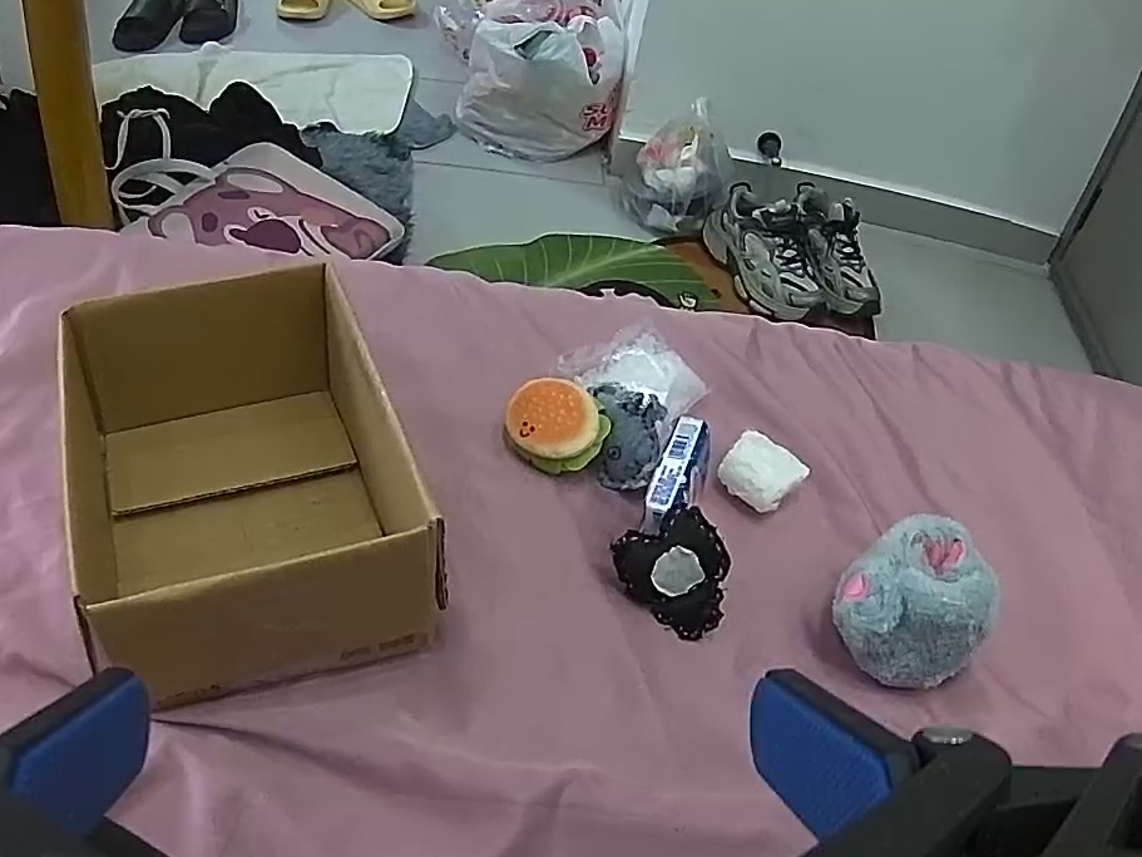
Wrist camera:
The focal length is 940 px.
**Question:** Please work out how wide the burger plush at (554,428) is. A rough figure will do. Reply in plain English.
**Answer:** It's about 6 centimetres across.

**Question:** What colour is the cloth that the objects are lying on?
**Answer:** The cloth is pink.

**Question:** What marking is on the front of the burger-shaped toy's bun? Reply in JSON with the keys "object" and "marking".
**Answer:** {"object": "burger-shaped toy", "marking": "small smiling face"}

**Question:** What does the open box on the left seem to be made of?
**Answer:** It seems to be made of cardboard.

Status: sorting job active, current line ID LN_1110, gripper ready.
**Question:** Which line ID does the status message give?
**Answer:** The status message gives the line ID LN_1110.

